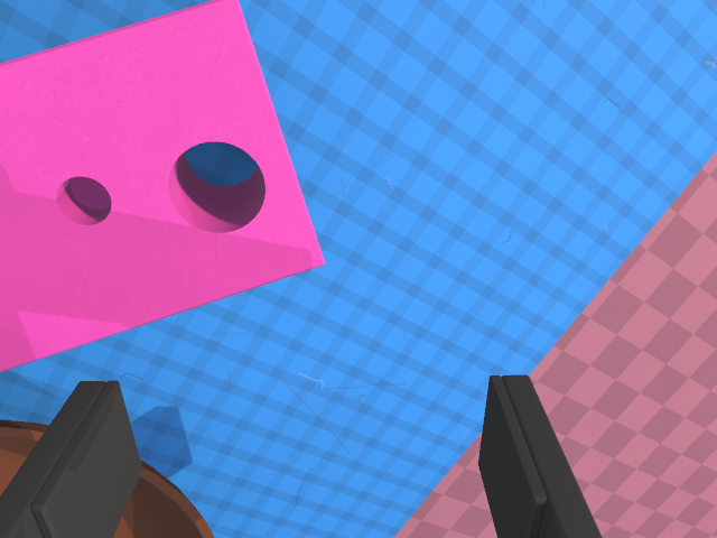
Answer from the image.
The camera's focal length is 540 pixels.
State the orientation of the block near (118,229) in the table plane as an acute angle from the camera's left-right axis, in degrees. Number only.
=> 15
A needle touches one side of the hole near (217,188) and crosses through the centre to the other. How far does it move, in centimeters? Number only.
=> 1.9
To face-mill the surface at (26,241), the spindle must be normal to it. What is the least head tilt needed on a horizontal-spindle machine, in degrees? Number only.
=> 90
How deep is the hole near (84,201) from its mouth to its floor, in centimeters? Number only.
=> 1.0
